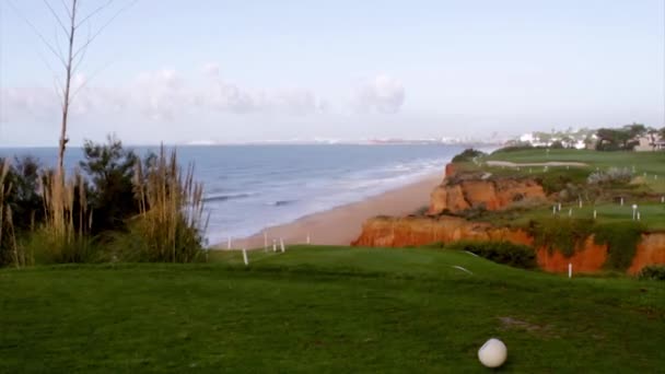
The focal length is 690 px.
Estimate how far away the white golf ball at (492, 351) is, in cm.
524.8
